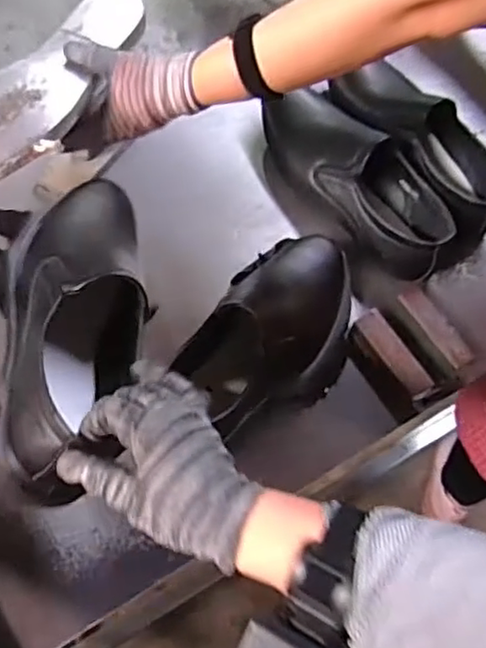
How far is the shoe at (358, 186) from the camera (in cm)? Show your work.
Edges: (270, 101), (444, 266)
Physical size parallel to the image plane ≈ 28.0 cm
Apparent size = sqrt((444 - 270)^2 + (266 - 101)^2) = 240 px
Focal length ≈ 650 px
Depth = focal length * physical size / apparent size = 650 * 28.0 / 240 = 75.8 cm
